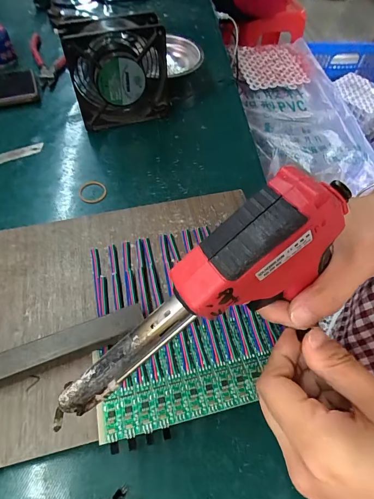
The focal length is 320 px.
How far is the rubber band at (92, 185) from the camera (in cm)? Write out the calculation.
Edges: (78, 192), (107, 192)
Physical span ≈ 3.4 cm
Apparent span = 107 − 78 = 29 px
Depth = focal length × physical span / apparent span = 320 × 3.4 / 29 = 37.5 cm
